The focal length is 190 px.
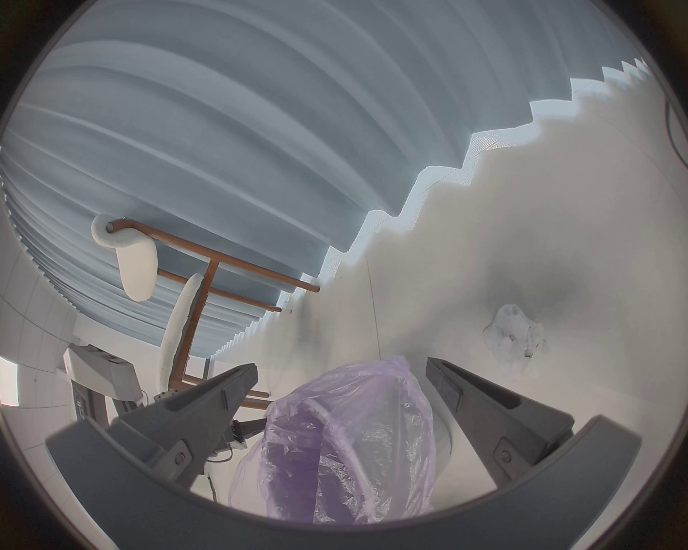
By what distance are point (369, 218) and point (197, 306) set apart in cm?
63.8

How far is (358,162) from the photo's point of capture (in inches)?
14.86

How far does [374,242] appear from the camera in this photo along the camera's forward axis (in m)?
0.590

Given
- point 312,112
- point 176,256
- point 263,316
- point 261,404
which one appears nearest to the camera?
point 312,112

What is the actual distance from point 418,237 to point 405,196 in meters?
0.123

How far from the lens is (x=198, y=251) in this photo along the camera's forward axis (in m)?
0.475

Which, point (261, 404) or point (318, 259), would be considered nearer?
point (261, 404)

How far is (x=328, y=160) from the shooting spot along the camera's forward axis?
1.200ft

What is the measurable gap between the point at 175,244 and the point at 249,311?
0.638 metres

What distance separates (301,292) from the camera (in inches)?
33.64

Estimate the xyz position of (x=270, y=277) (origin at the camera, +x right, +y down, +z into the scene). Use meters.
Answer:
(-0.256, 0.007, 0.625)

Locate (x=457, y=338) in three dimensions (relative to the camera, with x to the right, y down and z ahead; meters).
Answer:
(0.212, 0.117, 0.304)

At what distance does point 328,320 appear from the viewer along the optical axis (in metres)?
0.620

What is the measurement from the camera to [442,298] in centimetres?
35.6

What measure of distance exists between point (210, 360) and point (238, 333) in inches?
91.57

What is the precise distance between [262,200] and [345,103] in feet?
0.984

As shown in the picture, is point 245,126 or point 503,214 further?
point 245,126

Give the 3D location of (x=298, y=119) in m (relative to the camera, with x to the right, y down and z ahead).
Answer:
(-0.085, -0.294, 0.280)

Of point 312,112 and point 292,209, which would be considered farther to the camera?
point 292,209

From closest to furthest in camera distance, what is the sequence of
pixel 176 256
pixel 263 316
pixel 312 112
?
1. pixel 312 112
2. pixel 176 256
3. pixel 263 316

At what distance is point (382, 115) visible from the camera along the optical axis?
1.126 ft

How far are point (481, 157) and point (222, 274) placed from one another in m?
1.026

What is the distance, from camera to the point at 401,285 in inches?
17.70
